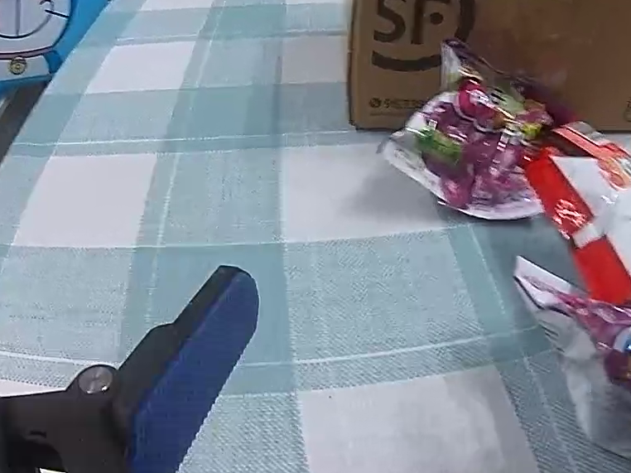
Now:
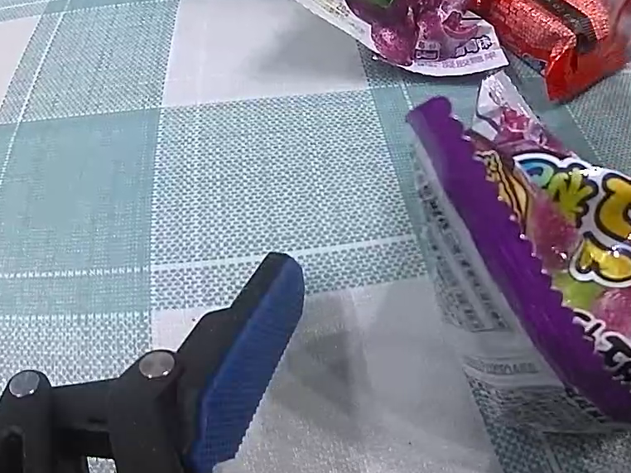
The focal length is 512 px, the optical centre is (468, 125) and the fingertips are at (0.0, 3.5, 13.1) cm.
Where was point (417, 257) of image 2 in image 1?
[488, 352]
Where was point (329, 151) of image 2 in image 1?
[419, 277]
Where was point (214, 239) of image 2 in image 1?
[340, 342]
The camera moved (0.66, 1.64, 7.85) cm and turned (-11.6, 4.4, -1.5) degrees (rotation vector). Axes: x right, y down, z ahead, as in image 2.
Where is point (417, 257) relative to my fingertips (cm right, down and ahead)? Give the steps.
In image 1: (488, 352)
Lens distortion: too large to triangulate
Depth ~ 17.6 cm
Right of the camera = (x - centre x) * depth / focal length = (417 - 468) * 17.6 / 512 = -1.8 cm
Down from the camera = (y - centre y) * depth / focal length = (257 - 125) * 17.6 / 512 = 4.5 cm
Offset = (right, down, depth) - fingertips = (-1.8, 4.5, 17.6) - (0.0, 3.5, 13.1) = (-1.8, 1.0, 4.5) cm
Is that point where the fingertips would close? no
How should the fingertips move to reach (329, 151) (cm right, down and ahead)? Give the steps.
In image 1: (419, 277)
Lens distortion: small
Without the rotation = (419, 277) rotated by (11.6, -4.4, 1.5) degrees = (379, 168)
Shift in x = 379 - 329 = 50 px
Pixels from centre = 379 - 468 = -89 px
Depth = (focal length * move right - pixels from centre * move ahead) / shift = (512 * 0.66 - (-89) * 7.85) / 50 = (337.92 - (-698.65)) / 50 = 1036.57 / 50 = 20.7 cm
Right of the camera ~ -5.8 cm
Down from the camera ~ 1.1 cm
Offset = (right, down, depth) - fingertips = (-5.8, 1.1, 20.7) - (0.0, 3.5, 13.1) = (-5.8, -2.4, 7.6) cm
Is that point where the fingertips would close? no
